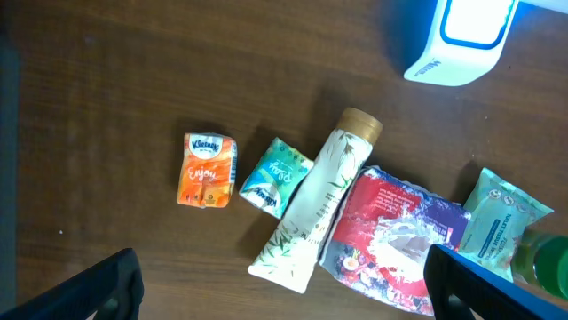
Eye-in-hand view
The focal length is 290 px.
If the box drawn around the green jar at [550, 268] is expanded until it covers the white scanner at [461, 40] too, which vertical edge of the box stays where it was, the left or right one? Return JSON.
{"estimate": "right"}

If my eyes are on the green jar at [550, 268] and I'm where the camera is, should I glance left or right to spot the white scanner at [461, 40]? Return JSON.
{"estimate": "left"}

